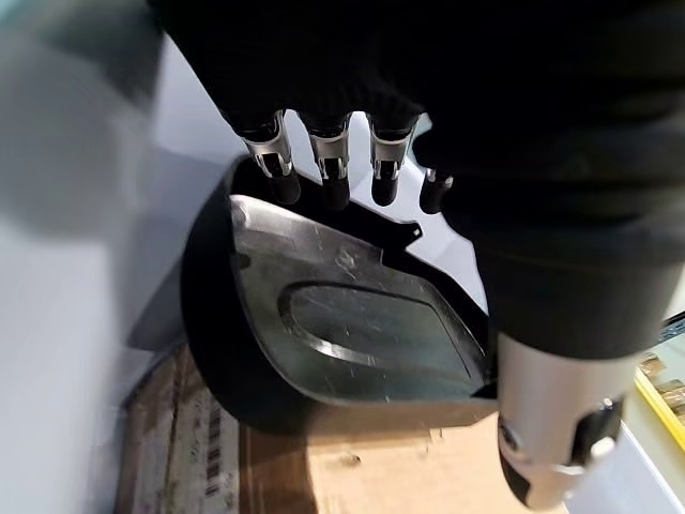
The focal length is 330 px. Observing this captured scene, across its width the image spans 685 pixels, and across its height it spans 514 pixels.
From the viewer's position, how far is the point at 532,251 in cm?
5.6

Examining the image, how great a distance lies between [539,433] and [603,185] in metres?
0.059

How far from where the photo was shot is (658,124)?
4.3cm

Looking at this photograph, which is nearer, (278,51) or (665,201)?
(665,201)

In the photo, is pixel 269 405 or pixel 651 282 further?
pixel 269 405

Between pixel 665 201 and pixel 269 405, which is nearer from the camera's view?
pixel 665 201

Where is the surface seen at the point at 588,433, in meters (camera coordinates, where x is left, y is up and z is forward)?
(-0.052, -0.034, 0.073)

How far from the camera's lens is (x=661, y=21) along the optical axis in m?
0.037

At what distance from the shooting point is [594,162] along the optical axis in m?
0.046

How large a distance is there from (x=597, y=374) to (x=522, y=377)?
1.4cm

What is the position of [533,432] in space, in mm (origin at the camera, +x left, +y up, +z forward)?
(-43, -37, 79)

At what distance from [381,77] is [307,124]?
0.267ft

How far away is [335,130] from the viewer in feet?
0.461

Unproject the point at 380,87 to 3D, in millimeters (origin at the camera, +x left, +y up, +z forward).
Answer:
(-6, 39, 69)

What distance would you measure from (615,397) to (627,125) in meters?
0.055

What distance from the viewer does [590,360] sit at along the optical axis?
64 millimetres

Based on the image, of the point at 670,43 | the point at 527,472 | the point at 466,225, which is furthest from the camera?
the point at 527,472

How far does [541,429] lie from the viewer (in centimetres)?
7.8

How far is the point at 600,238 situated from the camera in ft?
0.163

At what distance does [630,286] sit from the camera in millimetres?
53

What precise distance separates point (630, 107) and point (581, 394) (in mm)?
54

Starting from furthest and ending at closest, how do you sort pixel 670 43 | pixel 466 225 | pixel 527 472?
pixel 527 472
pixel 466 225
pixel 670 43
